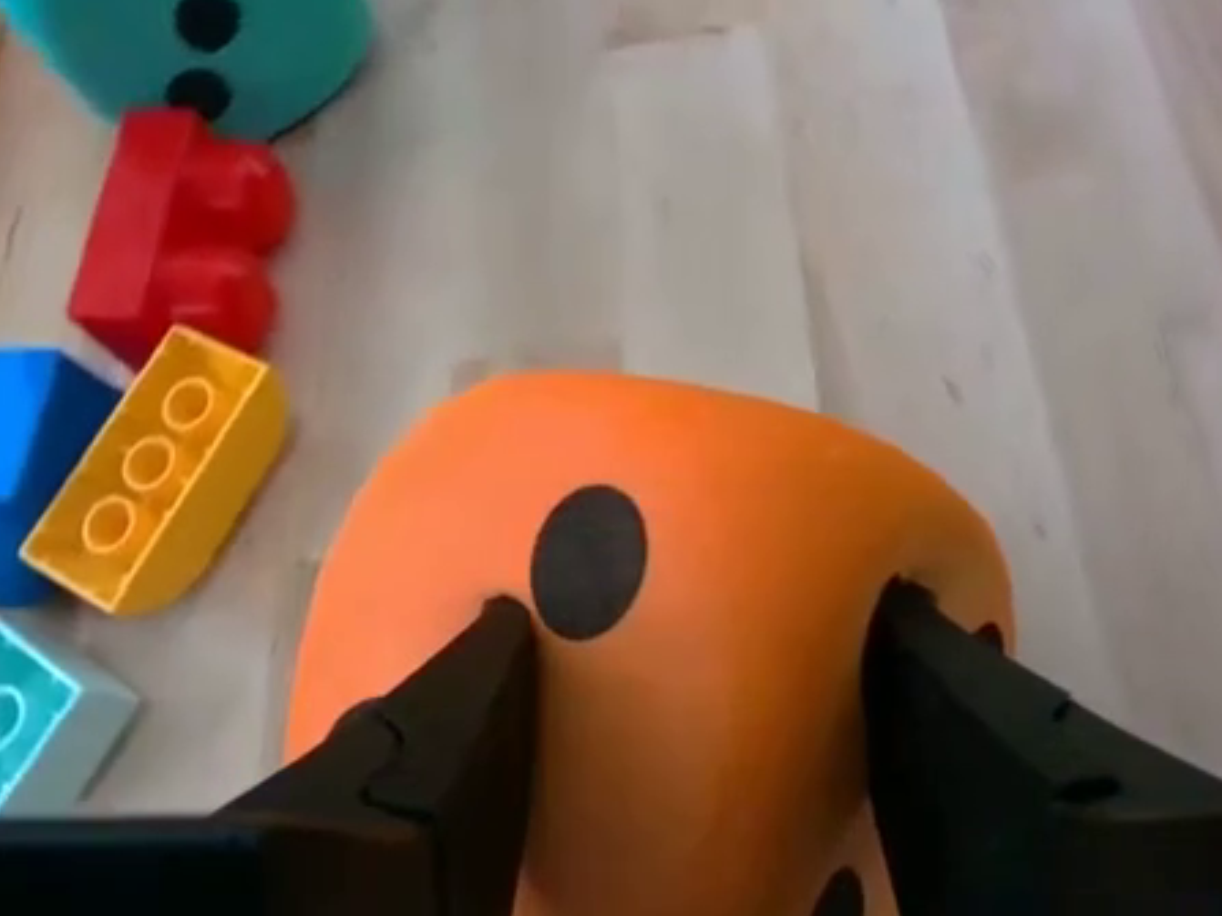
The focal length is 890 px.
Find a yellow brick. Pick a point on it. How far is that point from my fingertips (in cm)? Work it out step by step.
Where the fingertips would meet: pixel (685, 631), depth ≈ 11.0 cm
Yellow brick: pixel (124, 540), depth ≈ 19.1 cm
Ahead = object depth - fingertip depth = 19.1 - 11.0 = 8.1 cm
Right of the fingertips ≈ -11.4 cm
Down from the fingertips ≈ -0.5 cm
Straight-line distance = √(ahead² + right² + down²) = √(8.1² + (-11.4)² + (-0.5)²) = 14.0 cm
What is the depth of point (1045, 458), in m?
0.185
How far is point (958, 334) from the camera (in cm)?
19.7
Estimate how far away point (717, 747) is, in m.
0.086
